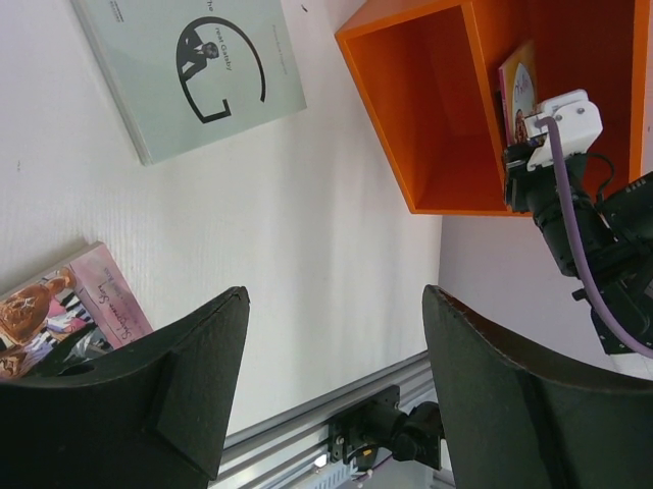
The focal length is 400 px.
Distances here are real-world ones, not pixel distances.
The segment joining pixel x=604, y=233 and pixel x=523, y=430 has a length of 38.9 cm.
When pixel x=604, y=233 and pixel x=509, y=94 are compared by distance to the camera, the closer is pixel x=604, y=233.
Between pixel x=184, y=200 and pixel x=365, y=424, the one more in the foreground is pixel x=184, y=200.
